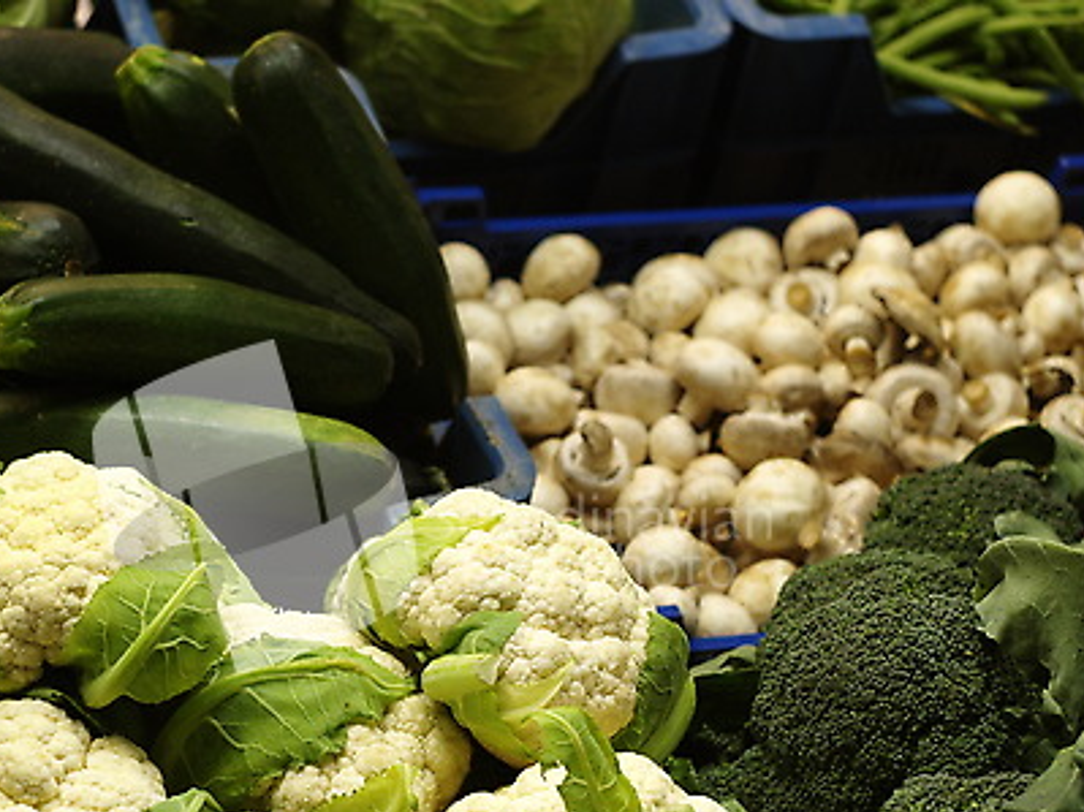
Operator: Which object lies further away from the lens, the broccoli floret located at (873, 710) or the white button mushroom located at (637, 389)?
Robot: the white button mushroom
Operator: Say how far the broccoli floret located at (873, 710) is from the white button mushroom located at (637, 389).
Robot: 15.8 inches
